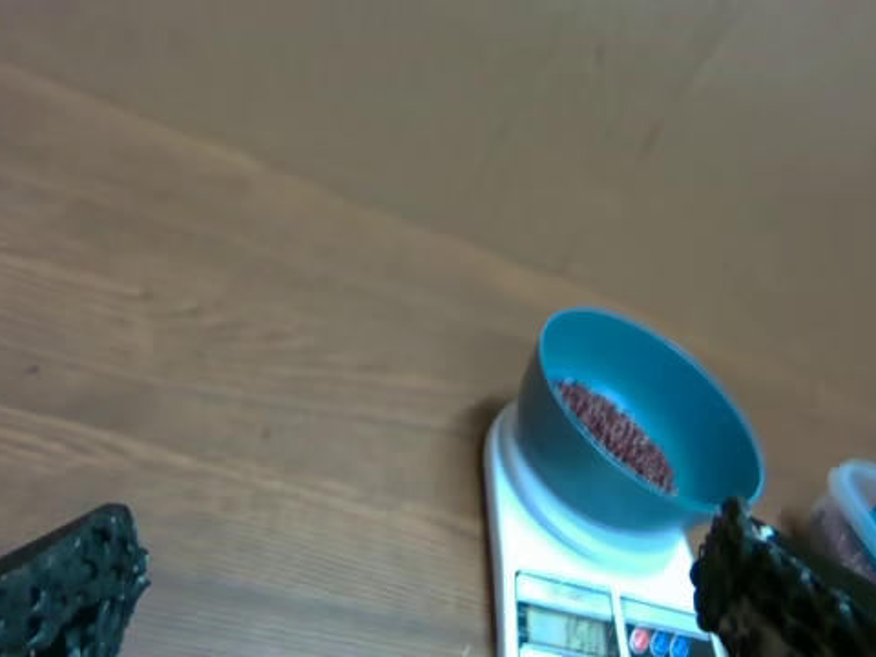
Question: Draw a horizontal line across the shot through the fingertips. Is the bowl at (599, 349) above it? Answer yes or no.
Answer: yes

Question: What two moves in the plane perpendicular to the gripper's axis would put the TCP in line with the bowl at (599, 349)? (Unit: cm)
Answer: 12.8 cm to the right, then 14.3 cm down

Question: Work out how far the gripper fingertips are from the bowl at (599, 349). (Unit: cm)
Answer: about 38.6 cm

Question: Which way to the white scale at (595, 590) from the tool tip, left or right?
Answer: right

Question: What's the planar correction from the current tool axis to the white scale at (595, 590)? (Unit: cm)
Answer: 9.9 cm to the right, then 22.7 cm down

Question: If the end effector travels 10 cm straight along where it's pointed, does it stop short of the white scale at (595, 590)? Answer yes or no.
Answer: yes

